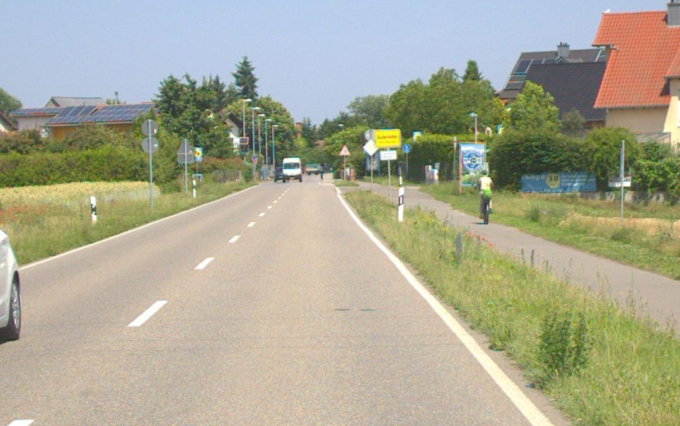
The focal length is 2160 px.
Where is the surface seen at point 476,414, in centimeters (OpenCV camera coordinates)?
(85, 123, 1336)

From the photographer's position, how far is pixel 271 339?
1894 centimetres

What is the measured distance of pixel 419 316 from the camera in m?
22.1

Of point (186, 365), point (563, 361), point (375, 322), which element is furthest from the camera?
point (375, 322)

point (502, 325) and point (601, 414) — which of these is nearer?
point (601, 414)

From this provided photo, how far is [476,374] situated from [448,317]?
20.5ft

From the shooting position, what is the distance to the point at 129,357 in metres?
17.3

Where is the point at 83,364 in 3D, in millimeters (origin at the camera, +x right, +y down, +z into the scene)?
(-1990, 1164, 16736)

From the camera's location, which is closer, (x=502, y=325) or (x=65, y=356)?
(x=65, y=356)

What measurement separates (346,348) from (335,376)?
8.23 ft

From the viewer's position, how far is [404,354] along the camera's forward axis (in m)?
17.7

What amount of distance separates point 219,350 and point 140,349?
671 mm

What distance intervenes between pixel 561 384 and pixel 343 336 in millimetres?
4832

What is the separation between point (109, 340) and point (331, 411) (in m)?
5.75

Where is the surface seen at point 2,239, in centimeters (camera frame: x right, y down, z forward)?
(-286, 22, 1829)

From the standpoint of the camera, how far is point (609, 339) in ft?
58.1

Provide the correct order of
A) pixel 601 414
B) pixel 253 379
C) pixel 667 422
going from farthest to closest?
pixel 253 379
pixel 601 414
pixel 667 422

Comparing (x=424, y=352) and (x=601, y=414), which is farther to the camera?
(x=424, y=352)

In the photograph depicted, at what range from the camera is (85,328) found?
2080cm

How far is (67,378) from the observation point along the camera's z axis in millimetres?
15574

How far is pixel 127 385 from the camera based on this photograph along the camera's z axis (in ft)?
49.4

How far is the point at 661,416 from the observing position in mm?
12095

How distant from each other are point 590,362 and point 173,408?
115 inches
